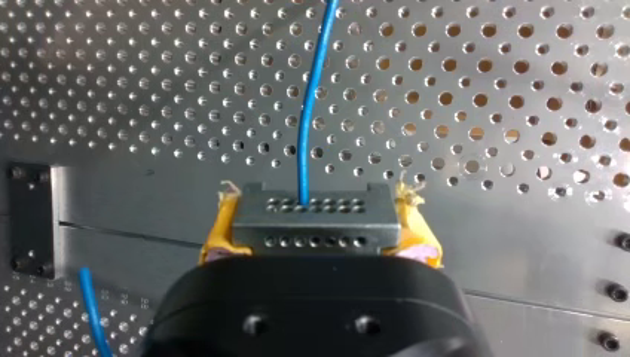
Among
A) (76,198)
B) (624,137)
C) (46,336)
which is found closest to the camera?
(624,137)

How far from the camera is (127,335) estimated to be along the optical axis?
377mm

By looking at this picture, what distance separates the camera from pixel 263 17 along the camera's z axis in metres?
0.302

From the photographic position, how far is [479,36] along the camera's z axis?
0.865 ft

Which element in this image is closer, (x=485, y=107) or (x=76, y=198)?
(x=485, y=107)

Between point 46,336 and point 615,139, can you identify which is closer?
point 615,139

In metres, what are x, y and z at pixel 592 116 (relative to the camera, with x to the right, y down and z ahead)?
(0.157, -0.038, 0.252)

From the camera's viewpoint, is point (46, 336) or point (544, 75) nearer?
point (544, 75)

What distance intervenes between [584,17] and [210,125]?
0.803ft

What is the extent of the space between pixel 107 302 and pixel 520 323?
12.60 inches

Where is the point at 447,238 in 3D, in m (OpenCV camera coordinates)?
(0.086, 0.035, 0.285)

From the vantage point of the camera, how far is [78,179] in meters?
0.370

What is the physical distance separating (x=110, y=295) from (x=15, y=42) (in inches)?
8.88

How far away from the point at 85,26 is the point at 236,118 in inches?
5.74

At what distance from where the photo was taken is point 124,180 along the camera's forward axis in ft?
1.170

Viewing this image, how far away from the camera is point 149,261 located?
360mm

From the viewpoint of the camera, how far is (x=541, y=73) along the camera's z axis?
0.841 ft

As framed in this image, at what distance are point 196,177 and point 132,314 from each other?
0.134m

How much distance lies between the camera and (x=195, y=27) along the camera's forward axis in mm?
319

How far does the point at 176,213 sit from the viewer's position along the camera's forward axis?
13.62 inches

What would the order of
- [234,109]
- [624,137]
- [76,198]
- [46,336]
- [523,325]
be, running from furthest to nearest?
[46,336]
[76,198]
[234,109]
[523,325]
[624,137]

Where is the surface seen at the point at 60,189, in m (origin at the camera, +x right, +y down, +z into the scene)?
(-0.215, 0.005, 0.378)

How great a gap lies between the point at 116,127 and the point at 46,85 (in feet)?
0.247
